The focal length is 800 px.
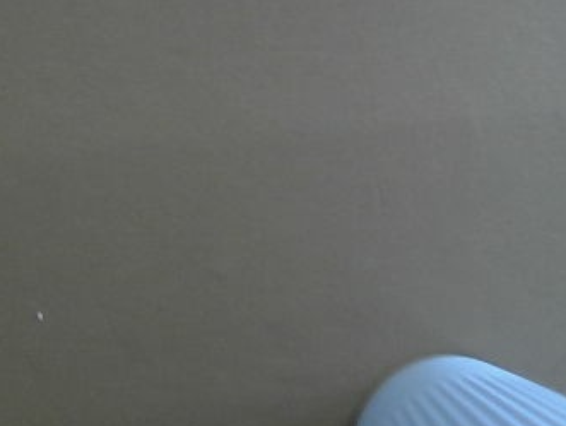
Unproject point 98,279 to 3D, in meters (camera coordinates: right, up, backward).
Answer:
(-0.051, -0.018, -0.222)

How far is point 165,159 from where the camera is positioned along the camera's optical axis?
0.22m

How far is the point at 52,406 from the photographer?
0.22 meters

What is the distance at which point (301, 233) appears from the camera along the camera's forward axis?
227mm

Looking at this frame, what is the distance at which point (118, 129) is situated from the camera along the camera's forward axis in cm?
22.1

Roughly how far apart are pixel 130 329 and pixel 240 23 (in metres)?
0.09

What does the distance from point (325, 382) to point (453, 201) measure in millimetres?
64

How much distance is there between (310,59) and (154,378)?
0.328 ft

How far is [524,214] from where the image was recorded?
23.3 centimetres

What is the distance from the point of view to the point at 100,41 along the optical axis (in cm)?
21.9

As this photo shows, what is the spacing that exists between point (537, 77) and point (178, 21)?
105 mm

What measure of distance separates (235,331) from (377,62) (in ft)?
0.28

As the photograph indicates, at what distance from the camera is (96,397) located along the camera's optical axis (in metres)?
0.22

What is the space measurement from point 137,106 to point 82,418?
0.287 feet

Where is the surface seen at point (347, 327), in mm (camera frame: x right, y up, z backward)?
(19, -33, -229)

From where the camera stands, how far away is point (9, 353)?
0.22 m

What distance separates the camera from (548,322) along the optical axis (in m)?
0.23

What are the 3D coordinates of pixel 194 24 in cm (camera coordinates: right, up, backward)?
(-2.5, 5.2, -22.1)
